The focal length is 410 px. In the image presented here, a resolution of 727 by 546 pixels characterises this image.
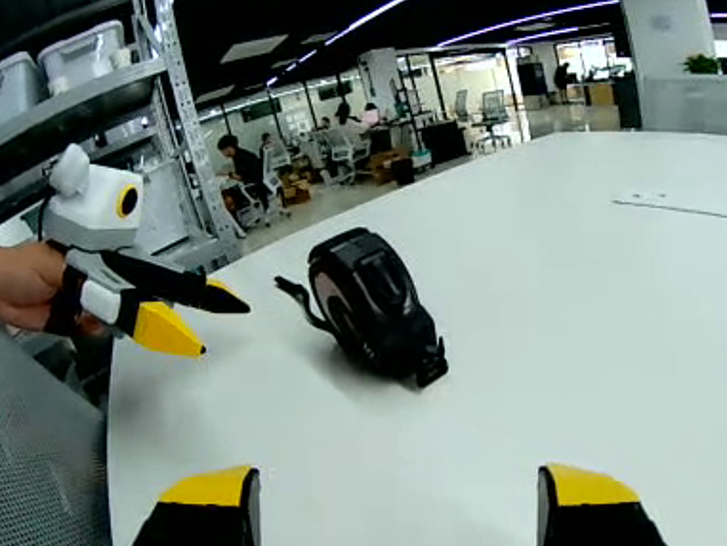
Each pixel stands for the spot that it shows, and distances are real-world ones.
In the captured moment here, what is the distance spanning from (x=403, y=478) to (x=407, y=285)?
113 mm

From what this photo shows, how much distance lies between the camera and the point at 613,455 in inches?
5.55

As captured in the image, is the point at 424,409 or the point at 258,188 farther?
the point at 258,188

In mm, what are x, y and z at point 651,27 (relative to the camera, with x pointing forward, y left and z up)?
(3209, -3296, 2966)

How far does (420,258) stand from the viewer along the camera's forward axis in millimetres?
421

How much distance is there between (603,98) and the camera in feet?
14.518

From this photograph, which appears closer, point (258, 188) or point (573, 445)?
point (573, 445)

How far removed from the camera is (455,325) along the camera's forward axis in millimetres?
284

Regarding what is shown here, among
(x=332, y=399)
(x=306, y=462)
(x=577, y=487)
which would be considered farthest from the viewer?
(x=332, y=399)

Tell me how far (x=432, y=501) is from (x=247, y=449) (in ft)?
0.395

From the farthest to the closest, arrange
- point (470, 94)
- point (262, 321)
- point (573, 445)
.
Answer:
point (470, 94), point (262, 321), point (573, 445)

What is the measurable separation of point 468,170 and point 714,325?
646 mm

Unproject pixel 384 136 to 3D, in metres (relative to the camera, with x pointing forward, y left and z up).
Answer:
(5.086, -0.252, 1.784)

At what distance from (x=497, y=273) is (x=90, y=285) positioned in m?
0.319

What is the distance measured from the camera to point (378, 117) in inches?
204.69

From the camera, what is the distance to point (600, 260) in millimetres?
302

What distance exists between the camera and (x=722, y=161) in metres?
0.456

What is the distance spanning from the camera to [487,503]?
0.479 feet

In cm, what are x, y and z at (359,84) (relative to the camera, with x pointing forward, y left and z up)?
(524.8, 9.7, 262.9)

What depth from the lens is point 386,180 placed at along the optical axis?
4602 millimetres

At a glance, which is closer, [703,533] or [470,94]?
[703,533]

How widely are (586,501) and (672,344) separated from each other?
6.81 inches

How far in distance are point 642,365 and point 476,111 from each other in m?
5.418
